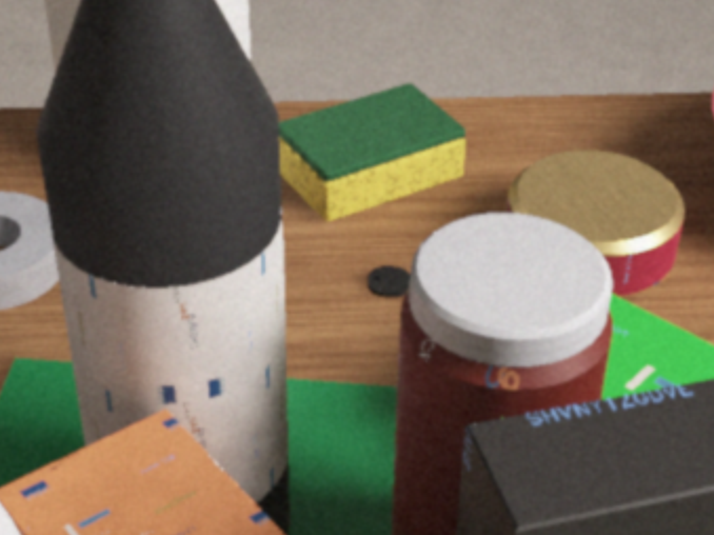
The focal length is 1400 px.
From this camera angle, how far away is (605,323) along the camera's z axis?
1.488 ft

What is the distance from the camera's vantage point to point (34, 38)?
2.670 metres

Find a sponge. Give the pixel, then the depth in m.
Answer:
(369, 150), 0.717 m

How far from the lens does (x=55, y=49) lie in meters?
0.708

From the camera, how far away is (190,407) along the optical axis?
0.469 meters

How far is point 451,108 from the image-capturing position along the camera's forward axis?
0.809m

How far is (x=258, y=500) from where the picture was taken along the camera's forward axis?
0.513 m

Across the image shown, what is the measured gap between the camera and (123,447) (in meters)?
0.452

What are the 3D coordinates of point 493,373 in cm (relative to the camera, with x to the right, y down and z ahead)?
(4.2, 3.3, 43.4)

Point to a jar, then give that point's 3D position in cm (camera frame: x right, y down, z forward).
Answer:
(485, 359), at (4.0, 2.8, 43.1)

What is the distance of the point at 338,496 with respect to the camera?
57.0cm
